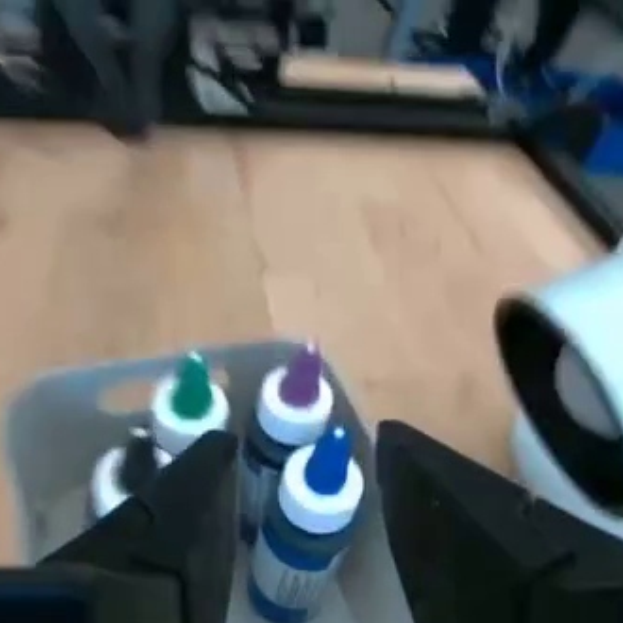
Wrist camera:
I need the approach-axis distance from the fingertips to the blue-tipped bottle at (308,503). Report lengths in millimetres. 72mm.
vertical offset of the blue-tipped bottle at (308,503) from the tool axis in the gripper's frame (millimetres)? 64mm down.
